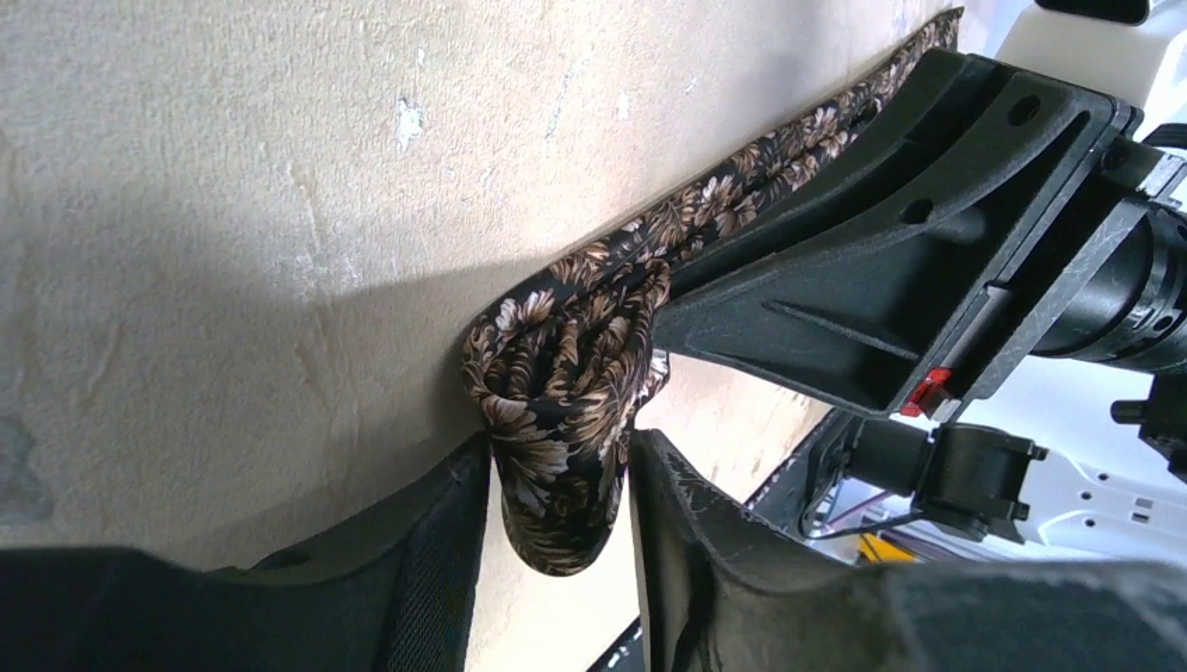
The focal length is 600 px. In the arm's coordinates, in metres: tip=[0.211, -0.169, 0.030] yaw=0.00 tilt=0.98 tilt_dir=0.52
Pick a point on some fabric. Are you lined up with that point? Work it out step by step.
Fabric: at (562, 363)
Spot straight below the gripper: (570, 443)
Offset right in the image ≈ 0.001 m
Offset up in the image ≈ 0.020 m
Image right, in the arm's axes = (cos(yaw), sin(yaw)) = (cos(0.00), sin(0.00)) = (1.000, 0.000)
Image up, in the arm's axes = (-sin(yaw), cos(yaw)) = (0.000, 1.000)
Move = offset right × image right + offset up × image up = 0.001 × (1.000, 0.000) + 0.020 × (0.000, 1.000) = (0.001, 0.020) m
New position = tip + move = (0.211, -0.169) + (0.001, 0.020) = (0.212, -0.149) m
Distance to move = √(0.001² + 0.020²) = 0.02002 m
Lined up (within 0.02 m)? 0.02002 ≥ 0.02, so no
